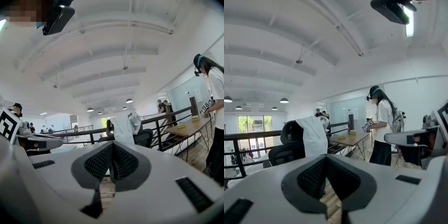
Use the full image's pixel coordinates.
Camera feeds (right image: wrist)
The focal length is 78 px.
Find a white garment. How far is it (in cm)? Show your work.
Location: (312, 135)
Edges: (302, 139), (325, 132)
Apparent span = sqrt((325 - 302)**2 + (139 - 132)**2) = 24 px
Real span ~ 14.2 cm
Distance = focal length * real span / apparent span = 78 * 14.2 / 24 = 46.1 cm
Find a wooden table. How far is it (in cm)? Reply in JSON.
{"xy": [354, 136], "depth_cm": 181.3}
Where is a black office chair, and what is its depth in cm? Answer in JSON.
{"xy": [286, 151], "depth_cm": 47.1}
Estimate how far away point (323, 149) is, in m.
0.44
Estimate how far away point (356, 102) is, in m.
4.58
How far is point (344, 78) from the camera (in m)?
3.16
